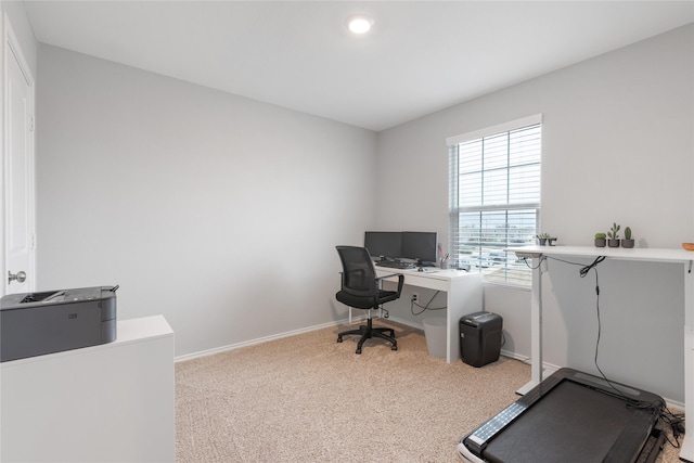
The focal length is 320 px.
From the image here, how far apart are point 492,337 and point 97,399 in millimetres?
2879

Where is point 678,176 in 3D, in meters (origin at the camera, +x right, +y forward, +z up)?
(2.26, 2.19, 0.38)

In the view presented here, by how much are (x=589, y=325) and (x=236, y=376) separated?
9.59 feet

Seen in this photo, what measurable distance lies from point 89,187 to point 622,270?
4205mm

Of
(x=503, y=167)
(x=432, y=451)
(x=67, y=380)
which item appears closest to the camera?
(x=67, y=380)

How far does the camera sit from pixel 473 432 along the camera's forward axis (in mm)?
1776

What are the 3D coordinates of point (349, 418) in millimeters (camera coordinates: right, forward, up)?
(18, 2129, -1233)

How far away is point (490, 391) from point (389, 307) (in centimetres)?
196

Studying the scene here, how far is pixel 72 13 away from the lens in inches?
82.7

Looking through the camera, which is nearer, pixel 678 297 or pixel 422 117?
pixel 678 297

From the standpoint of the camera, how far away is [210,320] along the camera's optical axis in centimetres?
317

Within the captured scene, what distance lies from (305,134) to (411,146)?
52.6 inches

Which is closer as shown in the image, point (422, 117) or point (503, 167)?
point (503, 167)

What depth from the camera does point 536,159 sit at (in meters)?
2.95

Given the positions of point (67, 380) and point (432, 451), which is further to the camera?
point (432, 451)

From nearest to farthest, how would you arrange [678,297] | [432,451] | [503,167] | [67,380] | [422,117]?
[67,380]
[432,451]
[678,297]
[503,167]
[422,117]

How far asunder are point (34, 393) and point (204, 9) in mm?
2180

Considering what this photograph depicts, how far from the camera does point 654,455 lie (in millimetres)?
1699

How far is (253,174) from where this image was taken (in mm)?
3432

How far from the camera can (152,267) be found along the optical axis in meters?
2.87

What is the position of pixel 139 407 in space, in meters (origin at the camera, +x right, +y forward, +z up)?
(-0.81, 1.26, -0.69)

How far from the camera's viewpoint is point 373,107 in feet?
12.0

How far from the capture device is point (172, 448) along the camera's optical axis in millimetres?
1317
